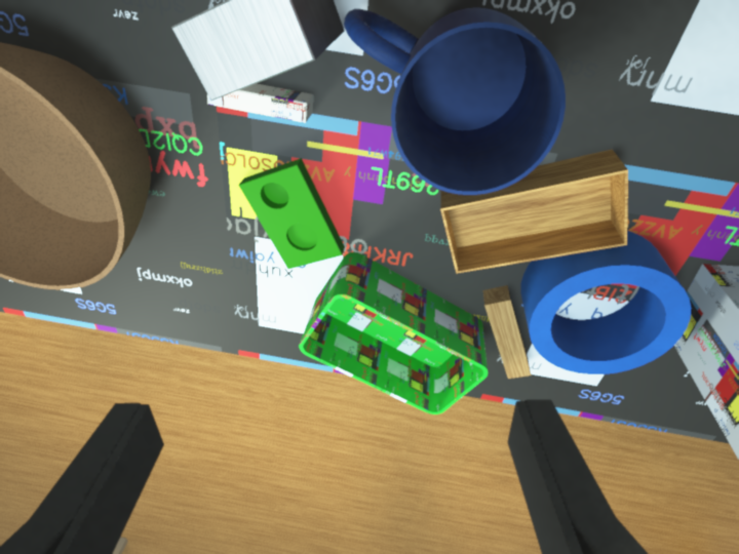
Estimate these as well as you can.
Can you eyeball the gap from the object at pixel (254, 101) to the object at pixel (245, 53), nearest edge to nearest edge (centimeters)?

1.2

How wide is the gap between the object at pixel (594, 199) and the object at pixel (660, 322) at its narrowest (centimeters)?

0.4

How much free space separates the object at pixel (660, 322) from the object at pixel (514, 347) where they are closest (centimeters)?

0.8

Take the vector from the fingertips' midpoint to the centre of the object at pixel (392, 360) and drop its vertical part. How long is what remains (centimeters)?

18.6

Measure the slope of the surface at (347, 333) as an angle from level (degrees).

90

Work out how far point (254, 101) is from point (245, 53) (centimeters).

7.6

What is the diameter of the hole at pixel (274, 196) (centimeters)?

2.2

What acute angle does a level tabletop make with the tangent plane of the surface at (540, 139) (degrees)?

90

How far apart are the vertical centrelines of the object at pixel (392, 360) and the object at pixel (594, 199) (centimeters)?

14.8

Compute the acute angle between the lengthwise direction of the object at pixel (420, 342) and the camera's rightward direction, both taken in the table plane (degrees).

30

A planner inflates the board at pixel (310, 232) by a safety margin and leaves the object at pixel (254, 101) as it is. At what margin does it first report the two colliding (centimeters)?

3.4

